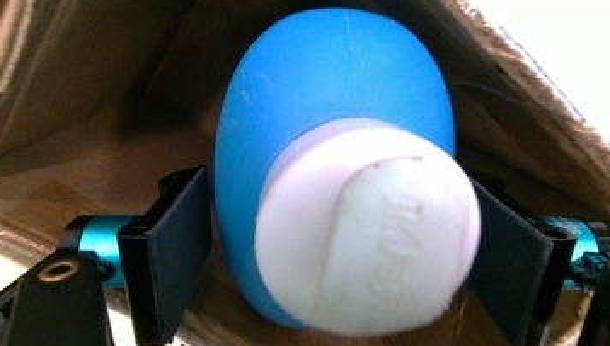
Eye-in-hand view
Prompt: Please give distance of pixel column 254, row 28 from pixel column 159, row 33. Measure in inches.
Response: 2.4 in.

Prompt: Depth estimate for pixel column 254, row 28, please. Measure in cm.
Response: 21.9 cm.

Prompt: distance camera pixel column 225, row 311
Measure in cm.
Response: 9.1 cm.

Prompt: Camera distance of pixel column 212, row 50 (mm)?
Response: 221 mm.

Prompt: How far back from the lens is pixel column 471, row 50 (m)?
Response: 0.082 m.

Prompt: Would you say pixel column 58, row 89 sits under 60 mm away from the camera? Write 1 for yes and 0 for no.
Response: 0

